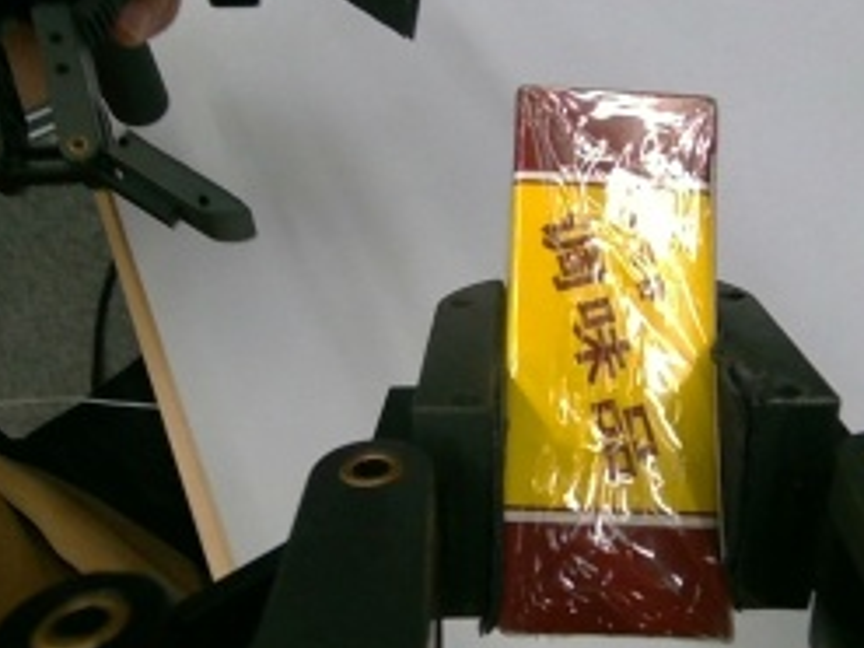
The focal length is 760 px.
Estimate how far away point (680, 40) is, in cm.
39.5
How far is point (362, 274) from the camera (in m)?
0.353
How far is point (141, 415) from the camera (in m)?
0.426
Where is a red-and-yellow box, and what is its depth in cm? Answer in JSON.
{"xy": [613, 572], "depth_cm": 8.4}
